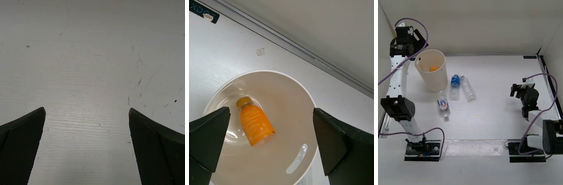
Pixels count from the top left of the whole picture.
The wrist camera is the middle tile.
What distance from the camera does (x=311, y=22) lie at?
431 mm

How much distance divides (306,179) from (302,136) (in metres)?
0.329

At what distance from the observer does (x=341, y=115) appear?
2.018 ft

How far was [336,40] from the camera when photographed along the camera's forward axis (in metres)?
0.474

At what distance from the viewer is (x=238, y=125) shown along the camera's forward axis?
35.4 cm

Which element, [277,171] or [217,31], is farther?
[217,31]

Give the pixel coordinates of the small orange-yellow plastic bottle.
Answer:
(255,125)

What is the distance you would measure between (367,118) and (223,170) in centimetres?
64.6

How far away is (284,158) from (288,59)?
341mm

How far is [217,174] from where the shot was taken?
8.56 inches

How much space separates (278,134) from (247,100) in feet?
0.333

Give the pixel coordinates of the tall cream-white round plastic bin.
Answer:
(290, 111)

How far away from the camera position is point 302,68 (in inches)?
21.77

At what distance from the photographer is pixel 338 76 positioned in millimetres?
625

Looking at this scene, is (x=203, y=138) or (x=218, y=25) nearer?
(x=203, y=138)

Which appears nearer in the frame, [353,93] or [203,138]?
[203,138]

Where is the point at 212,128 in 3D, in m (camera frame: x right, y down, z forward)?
(-0.052, 0.027, 0.111)

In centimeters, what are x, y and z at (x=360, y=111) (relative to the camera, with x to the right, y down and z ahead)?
(33.9, 8.4, 66.2)

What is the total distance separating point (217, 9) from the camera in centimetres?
44.4
